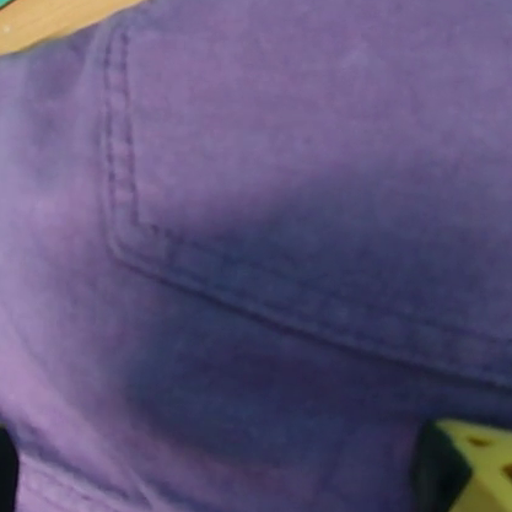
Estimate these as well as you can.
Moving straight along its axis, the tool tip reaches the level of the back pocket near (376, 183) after 37 millimeters.
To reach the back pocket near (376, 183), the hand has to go right.
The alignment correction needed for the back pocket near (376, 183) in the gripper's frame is 31 millimeters to the right and 40 millimeters up.
